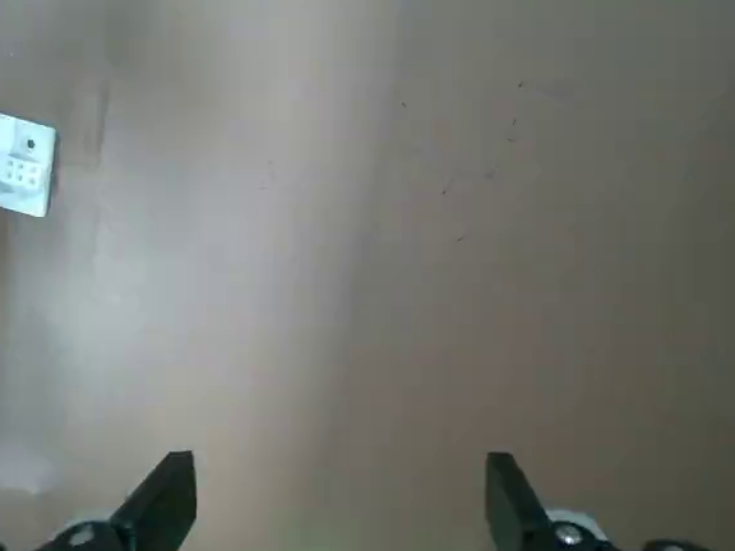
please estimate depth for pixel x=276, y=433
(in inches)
approx. 23.9 inches
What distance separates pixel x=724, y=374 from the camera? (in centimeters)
approx. 57.7 centimeters
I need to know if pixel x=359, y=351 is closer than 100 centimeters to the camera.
yep
